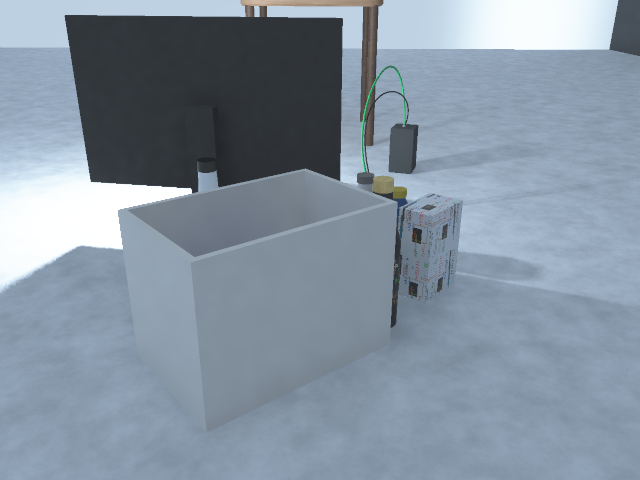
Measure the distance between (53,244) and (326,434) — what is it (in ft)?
2.556

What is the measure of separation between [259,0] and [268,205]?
112.0 centimetres

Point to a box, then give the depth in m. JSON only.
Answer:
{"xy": [428, 245], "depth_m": 0.933}

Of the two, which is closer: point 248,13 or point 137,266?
point 137,266

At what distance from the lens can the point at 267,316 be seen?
69.2 centimetres

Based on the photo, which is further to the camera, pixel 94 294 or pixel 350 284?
pixel 94 294

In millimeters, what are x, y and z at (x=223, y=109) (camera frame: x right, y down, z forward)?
(-178, -241, 1086)

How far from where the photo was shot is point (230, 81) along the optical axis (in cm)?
106.3

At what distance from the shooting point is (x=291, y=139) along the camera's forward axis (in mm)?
1083

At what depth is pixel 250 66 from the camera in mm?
1046

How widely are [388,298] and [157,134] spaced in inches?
23.01

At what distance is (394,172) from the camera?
5.464 feet

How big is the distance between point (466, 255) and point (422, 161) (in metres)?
0.682

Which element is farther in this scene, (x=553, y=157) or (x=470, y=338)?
(x=553, y=157)

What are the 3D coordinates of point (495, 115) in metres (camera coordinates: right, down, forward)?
(0.723, -0.513, 2.425)

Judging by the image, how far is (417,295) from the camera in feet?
3.206

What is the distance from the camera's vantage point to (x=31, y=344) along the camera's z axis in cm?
85.9

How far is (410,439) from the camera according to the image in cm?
67.9
